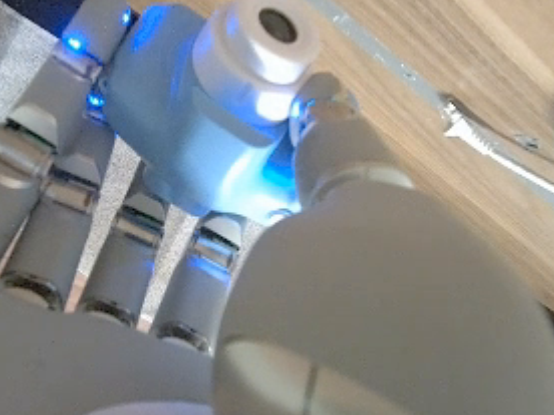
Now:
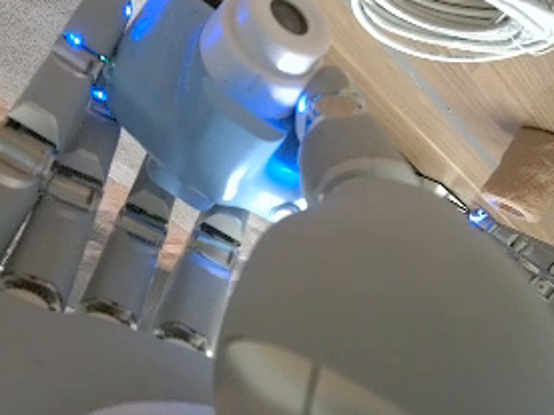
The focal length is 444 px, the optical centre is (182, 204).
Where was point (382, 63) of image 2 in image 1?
out of view
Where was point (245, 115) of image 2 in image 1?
moved
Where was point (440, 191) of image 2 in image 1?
out of view
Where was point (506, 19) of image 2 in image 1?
out of view
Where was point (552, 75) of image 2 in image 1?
out of view
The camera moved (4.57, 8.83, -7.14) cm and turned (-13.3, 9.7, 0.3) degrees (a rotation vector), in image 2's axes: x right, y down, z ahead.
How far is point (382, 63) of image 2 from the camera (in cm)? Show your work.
Same point in image 1: out of view, so can't triangulate
Estimated depth ≈ 52.9 cm
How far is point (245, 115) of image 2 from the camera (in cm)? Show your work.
Same point in image 1: it moved, so can't triangulate
Estimated depth ≈ 11.7 cm
